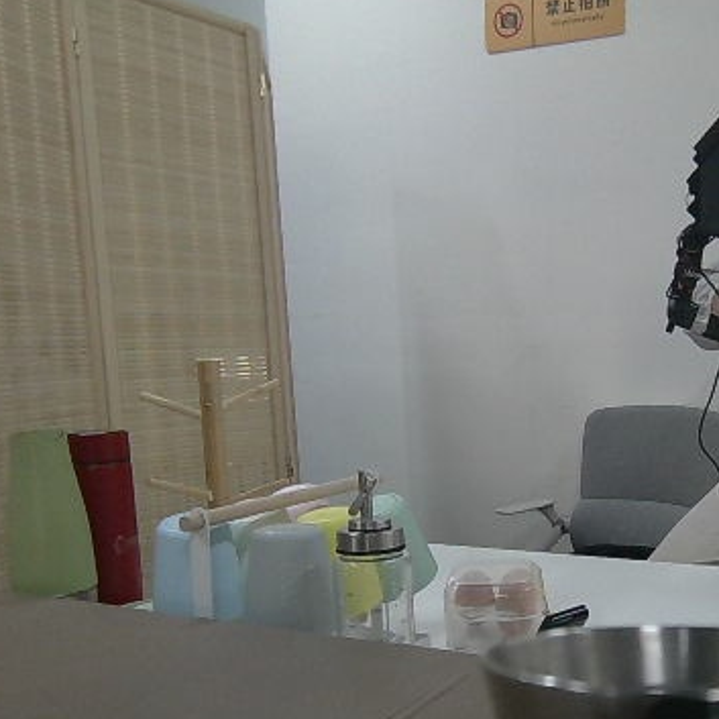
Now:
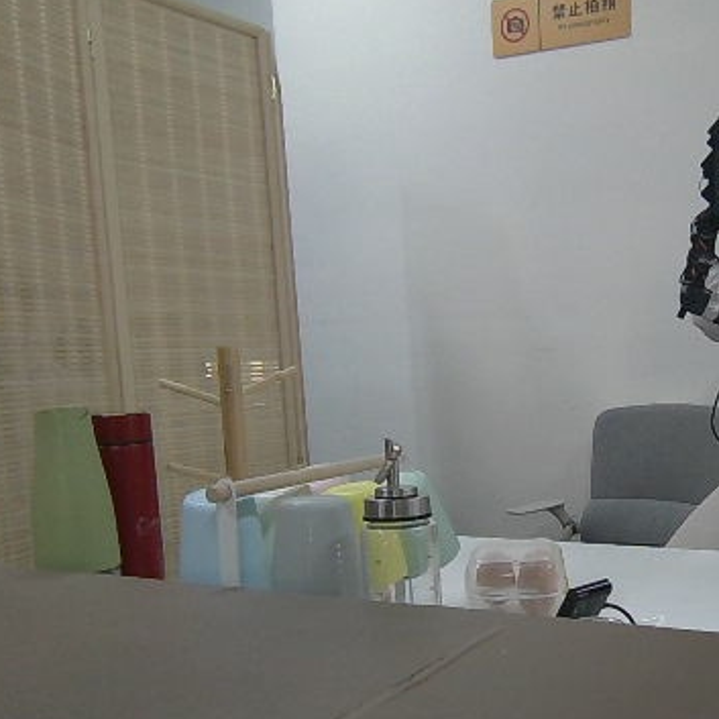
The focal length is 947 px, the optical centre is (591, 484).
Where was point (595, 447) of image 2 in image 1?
[585, 447]
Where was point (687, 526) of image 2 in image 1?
[672, 538]
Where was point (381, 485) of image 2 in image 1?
[355, 517]
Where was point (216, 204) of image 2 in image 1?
[204, 204]
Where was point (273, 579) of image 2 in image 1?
[247, 609]
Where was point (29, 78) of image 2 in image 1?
[13, 79]
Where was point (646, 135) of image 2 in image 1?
[639, 134]
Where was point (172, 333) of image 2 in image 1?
[158, 334]
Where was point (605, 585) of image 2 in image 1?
[582, 611]
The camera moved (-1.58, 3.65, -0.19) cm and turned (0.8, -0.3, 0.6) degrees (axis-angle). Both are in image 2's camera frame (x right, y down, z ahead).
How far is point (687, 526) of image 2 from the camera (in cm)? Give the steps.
In image 1: (672, 538)
Lens distortion: small
With the camera's turn undone = (672, 538) rotated by (-0.8, 0.3, -0.6) degrees = (678, 550)
Shift in y = 550 - 526 = 24 px
Pixels from centre = 550 - 484 = 66 px
Depth = (focal length * move down - pixels from centre * move ahead) / shift = (947 * 3.65 - 66 * (-0.19)) / 24 = (3456.55 - (-12.54)) / 24 = 3469.09 / 24 = 144.5 cm
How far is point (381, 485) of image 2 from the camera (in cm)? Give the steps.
In image 1: (355, 517)
Lens distortion: small
With the camera's turn undone = (355, 517) rotated by (-0.8, 0.3, -0.6) degrees = (361, 533)
Shift in y = 533 - 485 = 48 px
Pixels from centre = 533 - 484 = 49 px
Depth = (focal length * move down - pixels from centre * move ahead) / shift = (947 * 3.65 - 49 * (-0.19)) / 48 = (3456.55 - (-9.31)) / 48 = 3465.86 / 48 = 72.2 cm
